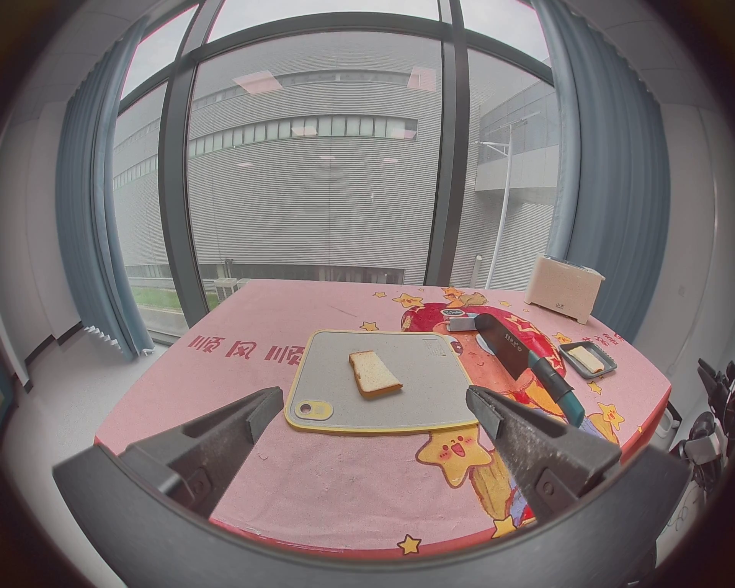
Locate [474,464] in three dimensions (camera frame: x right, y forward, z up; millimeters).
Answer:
(116, 159, -187)

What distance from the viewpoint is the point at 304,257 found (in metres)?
1.033

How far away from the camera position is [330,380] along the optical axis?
0.268 metres

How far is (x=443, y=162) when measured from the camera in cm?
79.3

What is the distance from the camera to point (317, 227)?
968mm

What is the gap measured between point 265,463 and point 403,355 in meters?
0.250

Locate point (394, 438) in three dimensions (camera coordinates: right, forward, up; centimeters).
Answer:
(2.9, 19.5, -16.6)

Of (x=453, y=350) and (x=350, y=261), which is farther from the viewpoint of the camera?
(x=350, y=261)

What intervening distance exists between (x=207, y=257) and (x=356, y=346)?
1.228 meters

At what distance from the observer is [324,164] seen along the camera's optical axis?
0.839 metres

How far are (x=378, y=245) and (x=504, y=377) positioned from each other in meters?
0.845

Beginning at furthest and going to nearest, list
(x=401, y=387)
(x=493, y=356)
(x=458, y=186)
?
(x=458, y=186) > (x=493, y=356) > (x=401, y=387)

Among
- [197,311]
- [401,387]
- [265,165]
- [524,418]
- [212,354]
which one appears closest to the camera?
[524,418]

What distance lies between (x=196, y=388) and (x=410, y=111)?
3.971 feet

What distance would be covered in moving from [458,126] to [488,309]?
0.759m

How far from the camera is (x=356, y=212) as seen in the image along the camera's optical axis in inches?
37.02

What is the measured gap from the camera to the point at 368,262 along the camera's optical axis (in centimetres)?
104.6

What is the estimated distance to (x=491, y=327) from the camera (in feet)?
1.127

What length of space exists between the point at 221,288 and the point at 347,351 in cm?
120.4

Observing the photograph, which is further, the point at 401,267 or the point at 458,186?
the point at 401,267

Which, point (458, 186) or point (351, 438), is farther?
point (458, 186)

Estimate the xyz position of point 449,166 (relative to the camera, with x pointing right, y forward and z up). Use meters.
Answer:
(0.354, 0.743, 0.550)

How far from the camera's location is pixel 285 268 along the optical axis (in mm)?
1060
